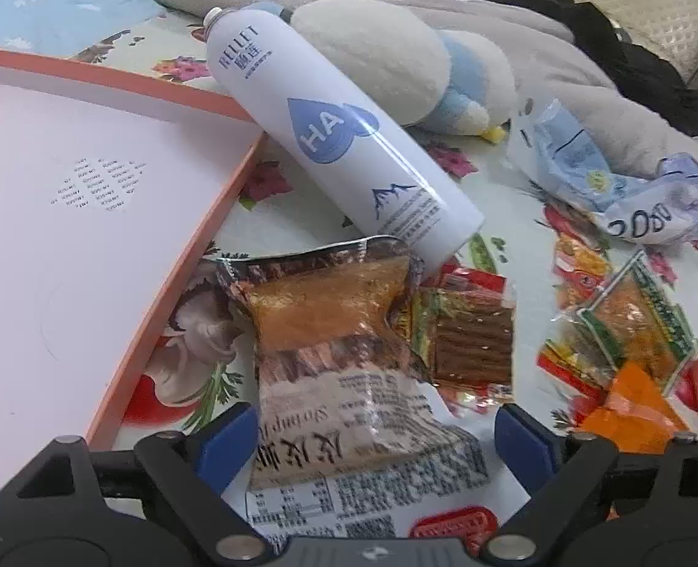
Of pixel (518, 63) and pixel (502, 325), the camera is closer to pixel (502, 325).
From where the picture was taken, pixel (207, 267) is about 9 inches away.
The straight-line distance between pixel (502, 325) and pixel (7, 426) is 10 inches.
The camera sees pixel (150, 399) at a depth of 7 inches.
Pixel (7, 426) appears at a camera distance of 6 inches.
The estimated depth of pixel (660, 194) from the camera is 15 inches.
The 3D distance between pixel (207, 267) and pixel (518, 63) comes to 15 inches.
Pixel (58, 3) sits 18 inches from the camera.
